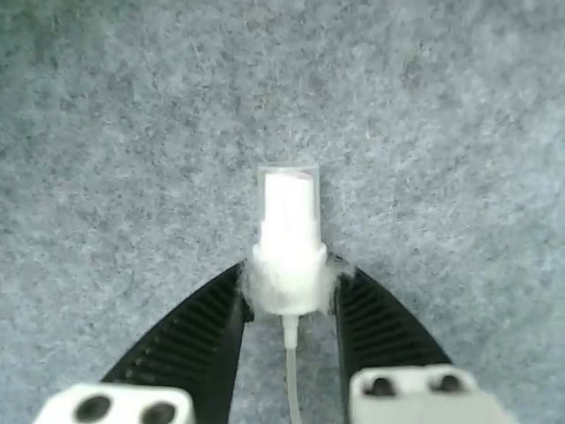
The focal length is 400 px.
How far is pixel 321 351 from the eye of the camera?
0.144 meters

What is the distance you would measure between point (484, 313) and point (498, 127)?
2.35 inches

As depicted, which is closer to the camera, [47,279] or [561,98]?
[561,98]

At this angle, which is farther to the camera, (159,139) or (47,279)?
(47,279)

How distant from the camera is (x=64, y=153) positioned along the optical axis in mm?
134

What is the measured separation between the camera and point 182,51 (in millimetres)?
120

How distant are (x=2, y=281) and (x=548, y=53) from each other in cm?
19.9

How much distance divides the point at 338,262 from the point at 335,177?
27 millimetres

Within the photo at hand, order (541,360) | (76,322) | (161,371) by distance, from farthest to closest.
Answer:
(76,322) → (541,360) → (161,371)

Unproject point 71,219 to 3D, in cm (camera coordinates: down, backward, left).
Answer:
(0.3, -14.1, 7.4)

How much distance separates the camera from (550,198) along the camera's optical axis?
11.9 centimetres

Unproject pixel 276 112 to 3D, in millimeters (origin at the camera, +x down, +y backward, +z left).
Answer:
(-30, -121, 2)

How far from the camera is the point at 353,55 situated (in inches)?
4.50

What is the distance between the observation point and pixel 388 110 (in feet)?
0.384

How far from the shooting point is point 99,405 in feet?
0.236

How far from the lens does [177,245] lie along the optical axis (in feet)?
0.456

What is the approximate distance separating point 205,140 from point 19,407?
0.483 ft

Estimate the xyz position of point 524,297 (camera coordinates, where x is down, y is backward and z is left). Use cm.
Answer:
(2.7, -12.8, -7.8)

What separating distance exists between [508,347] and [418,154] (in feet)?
0.240

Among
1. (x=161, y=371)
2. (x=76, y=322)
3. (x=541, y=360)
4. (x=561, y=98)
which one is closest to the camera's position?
(x=161, y=371)

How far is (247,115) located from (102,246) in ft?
0.234

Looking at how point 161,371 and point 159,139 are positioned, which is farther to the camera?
point 159,139

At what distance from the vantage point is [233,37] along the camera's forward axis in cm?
11.7
